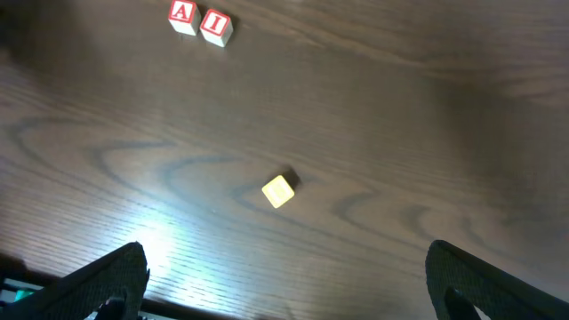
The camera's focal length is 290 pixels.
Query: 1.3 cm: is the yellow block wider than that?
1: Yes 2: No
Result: 1
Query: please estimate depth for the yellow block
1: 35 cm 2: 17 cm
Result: 1
